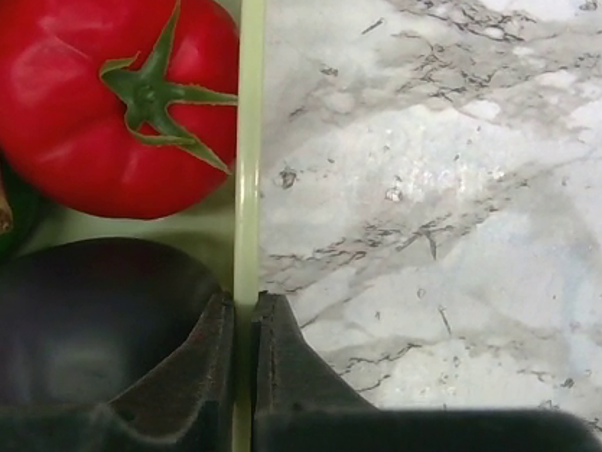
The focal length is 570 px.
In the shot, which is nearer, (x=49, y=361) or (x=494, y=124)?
(x=49, y=361)

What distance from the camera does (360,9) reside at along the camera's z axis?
0.21m

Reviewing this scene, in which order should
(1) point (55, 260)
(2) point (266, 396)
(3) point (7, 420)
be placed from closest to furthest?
(3) point (7, 420) < (2) point (266, 396) < (1) point (55, 260)

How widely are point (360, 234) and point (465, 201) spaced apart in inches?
1.68

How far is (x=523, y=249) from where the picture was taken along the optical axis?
0.22 meters

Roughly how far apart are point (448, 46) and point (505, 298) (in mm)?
99

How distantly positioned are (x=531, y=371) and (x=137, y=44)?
0.19 m

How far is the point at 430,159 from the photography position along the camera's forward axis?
22.0 centimetres

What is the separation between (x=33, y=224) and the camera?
0.20 metres

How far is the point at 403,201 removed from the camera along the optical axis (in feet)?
0.72

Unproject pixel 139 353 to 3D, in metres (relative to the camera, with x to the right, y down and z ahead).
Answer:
(-0.042, 0.033, 0.143)

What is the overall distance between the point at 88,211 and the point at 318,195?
3.51 inches

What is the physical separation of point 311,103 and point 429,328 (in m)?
0.10

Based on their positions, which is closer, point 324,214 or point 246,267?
point 246,267

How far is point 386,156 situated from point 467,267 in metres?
0.05

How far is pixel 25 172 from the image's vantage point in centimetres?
15.3

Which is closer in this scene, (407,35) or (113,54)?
(113,54)

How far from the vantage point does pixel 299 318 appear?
222 millimetres

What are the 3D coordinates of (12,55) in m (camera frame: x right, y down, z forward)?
(-0.074, -0.043, 0.141)

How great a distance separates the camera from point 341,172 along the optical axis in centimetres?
21.9

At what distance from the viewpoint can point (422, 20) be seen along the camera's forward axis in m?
0.22

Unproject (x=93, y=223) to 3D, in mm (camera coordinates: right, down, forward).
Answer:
(-75, -1, 202)

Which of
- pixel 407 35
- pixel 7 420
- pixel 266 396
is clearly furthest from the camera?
pixel 407 35
